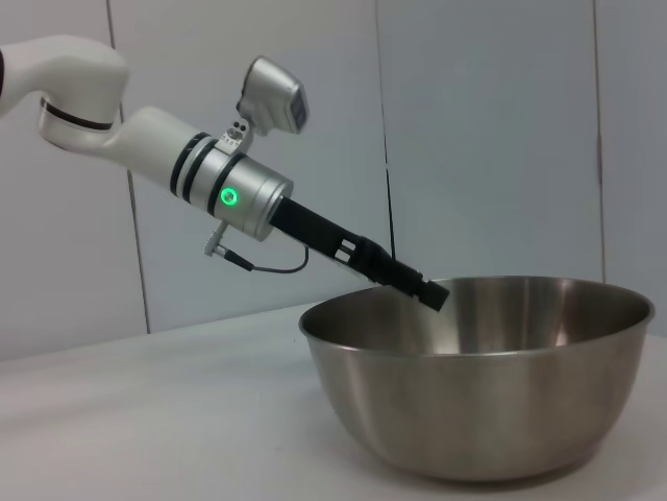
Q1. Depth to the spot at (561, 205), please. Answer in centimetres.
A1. About 70.8 centimetres

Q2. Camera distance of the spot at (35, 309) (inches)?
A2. About 30.9 inches

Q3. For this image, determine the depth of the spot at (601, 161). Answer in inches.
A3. About 26.2 inches

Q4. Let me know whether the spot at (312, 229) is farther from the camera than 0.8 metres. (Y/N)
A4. N

